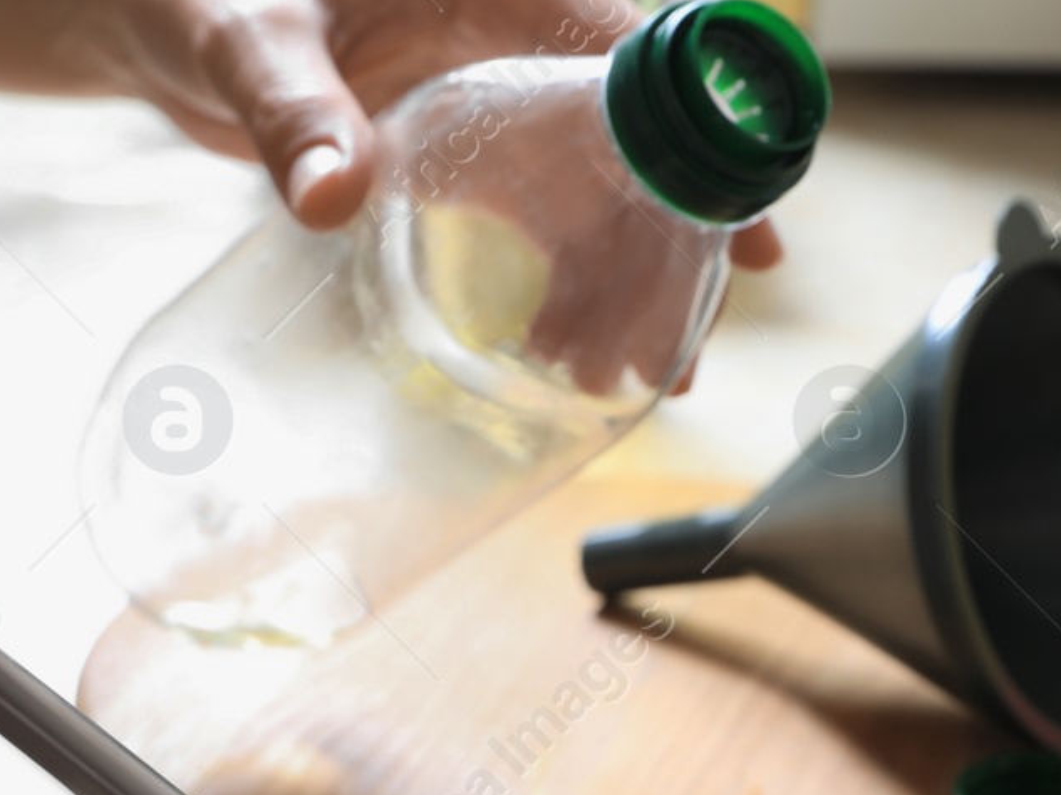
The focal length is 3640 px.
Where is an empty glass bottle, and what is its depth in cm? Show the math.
Pixel: (446, 327)
Endpoints: (124, 586), (800, 37)
Size in pixels = √((800 − 124)² + (586 − 37)²) = 871 px
Real size ≈ 16.7 cm
Depth = focal length × real size ÷ size in pixels = 3640 × 16.7 ÷ 871 = 69.8 cm
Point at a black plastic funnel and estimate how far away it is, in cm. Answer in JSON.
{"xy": [988, 507], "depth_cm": 70.9}
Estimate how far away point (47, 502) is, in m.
0.78
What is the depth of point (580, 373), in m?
0.68
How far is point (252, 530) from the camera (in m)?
0.72
